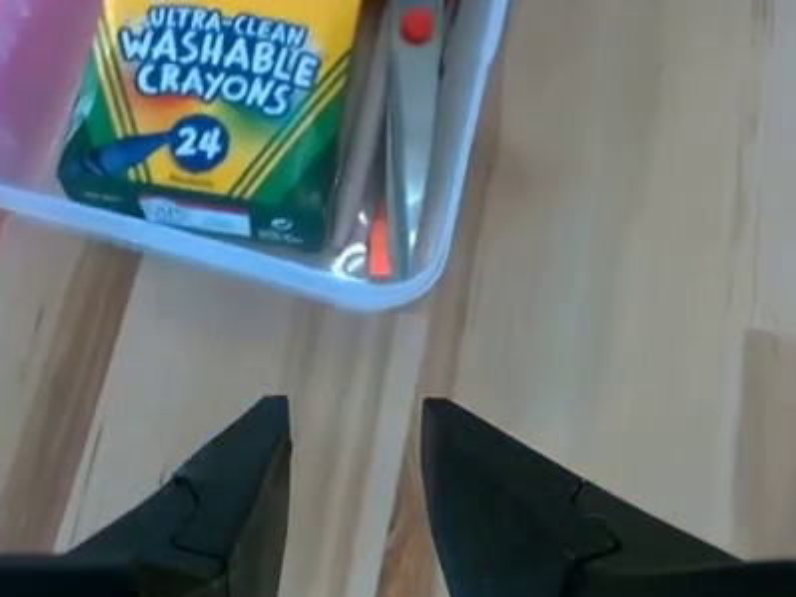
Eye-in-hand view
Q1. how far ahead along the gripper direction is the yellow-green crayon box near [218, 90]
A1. 8.2 centimeters

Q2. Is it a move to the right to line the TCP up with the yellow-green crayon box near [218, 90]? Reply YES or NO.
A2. NO

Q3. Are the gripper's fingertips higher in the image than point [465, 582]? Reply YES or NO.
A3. YES

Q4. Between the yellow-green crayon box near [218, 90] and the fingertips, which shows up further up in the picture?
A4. the yellow-green crayon box near [218, 90]

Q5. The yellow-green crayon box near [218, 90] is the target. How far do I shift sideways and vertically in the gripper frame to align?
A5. left by 3.4 centimeters, up by 5.3 centimeters

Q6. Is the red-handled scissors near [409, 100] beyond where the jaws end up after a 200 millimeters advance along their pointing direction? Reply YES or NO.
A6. NO

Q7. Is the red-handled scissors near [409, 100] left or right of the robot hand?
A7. right

